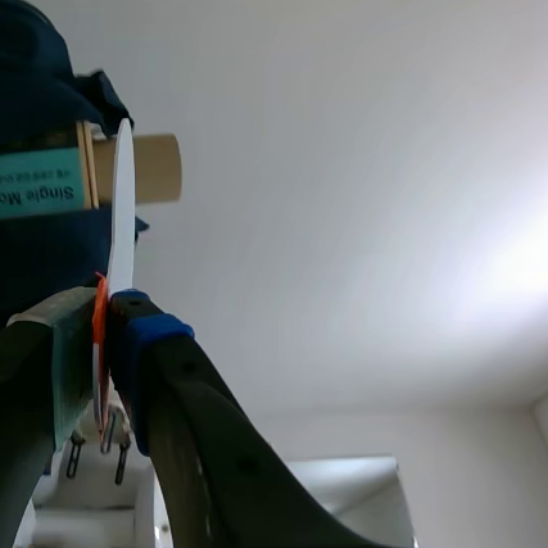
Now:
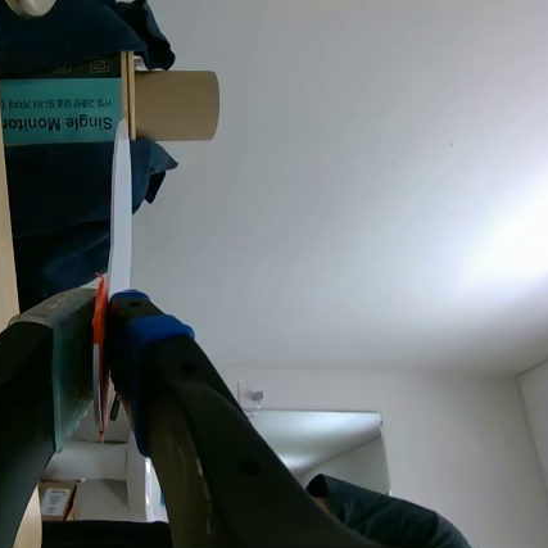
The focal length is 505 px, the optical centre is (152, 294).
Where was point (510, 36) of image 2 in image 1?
[468, 77]
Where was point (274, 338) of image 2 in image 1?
[275, 386]
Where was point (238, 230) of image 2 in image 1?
[226, 281]
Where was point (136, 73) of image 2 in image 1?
[94, 142]
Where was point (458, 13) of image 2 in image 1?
[415, 59]
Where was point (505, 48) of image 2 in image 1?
[465, 88]
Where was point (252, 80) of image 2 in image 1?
[223, 136]
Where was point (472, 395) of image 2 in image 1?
[487, 430]
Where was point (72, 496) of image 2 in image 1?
out of view
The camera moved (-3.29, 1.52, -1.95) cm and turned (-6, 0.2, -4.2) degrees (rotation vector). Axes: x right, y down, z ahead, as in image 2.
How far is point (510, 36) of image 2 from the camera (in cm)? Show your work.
In image 1: (468, 77)
Lens distortion: too large to triangulate
Estimated depth ≈ 91.7 cm
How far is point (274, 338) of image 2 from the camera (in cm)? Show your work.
In image 1: (275, 386)
Lens distortion: small
With the camera's turn undone = (275, 386) rotated by (6, -0.2, 4.2) degrees = (266, 341)
Disparity in x = 266 - 274 = -8 px, too small to triangulate
Estimated depth ≈ 215.3 cm
